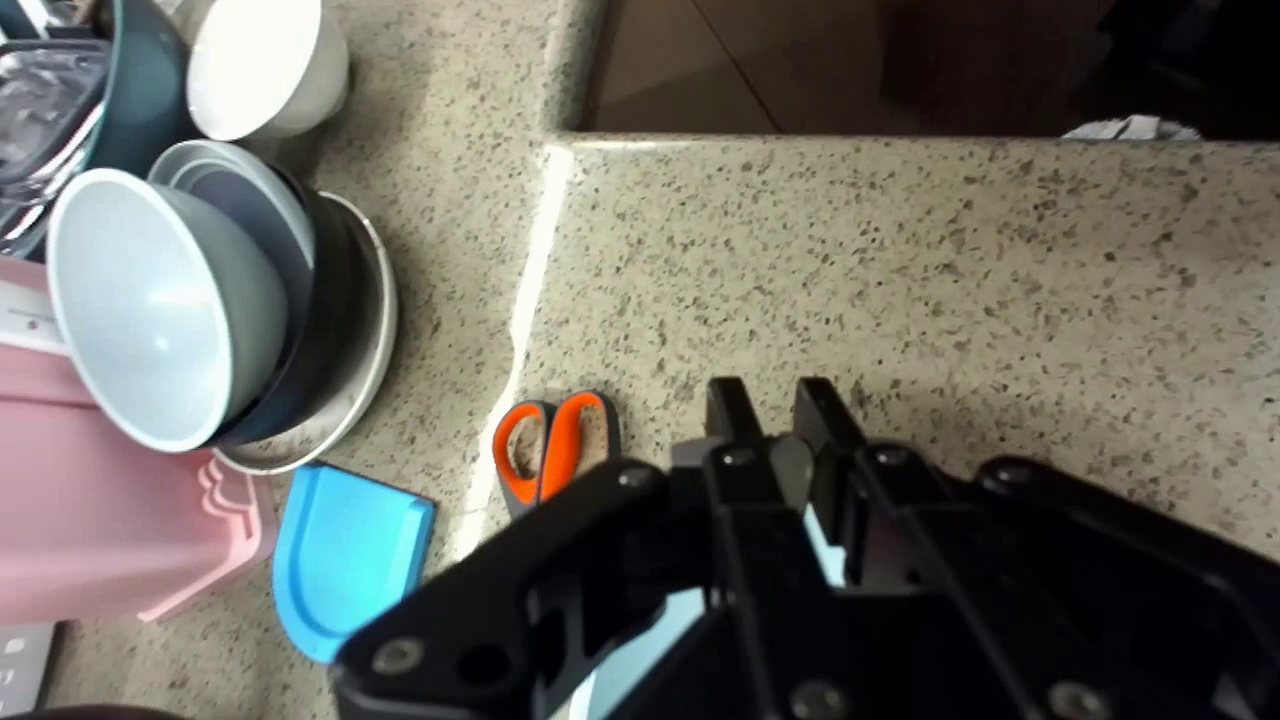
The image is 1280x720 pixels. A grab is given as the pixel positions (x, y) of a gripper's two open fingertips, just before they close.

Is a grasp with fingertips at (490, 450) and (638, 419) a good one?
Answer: Yes

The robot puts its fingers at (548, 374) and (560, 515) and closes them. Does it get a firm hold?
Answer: Yes

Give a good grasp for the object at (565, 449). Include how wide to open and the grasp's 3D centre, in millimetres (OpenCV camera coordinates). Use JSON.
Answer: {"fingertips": [[534, 383], [579, 492]], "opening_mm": 64, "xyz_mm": [-45, 38, 376]}

